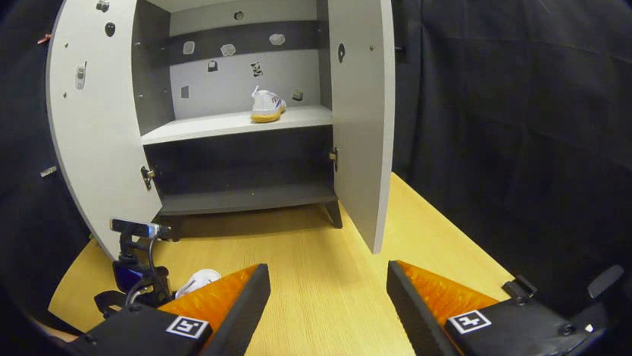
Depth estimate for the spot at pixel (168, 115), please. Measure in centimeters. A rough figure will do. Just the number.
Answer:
64
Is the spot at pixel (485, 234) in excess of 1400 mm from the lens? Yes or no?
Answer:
no
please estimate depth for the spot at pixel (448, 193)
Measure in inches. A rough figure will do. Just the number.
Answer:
40
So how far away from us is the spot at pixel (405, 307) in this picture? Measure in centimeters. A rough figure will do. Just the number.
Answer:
10
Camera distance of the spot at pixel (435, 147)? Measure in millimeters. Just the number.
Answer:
1035
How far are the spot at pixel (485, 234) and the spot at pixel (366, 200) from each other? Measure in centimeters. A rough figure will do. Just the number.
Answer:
84
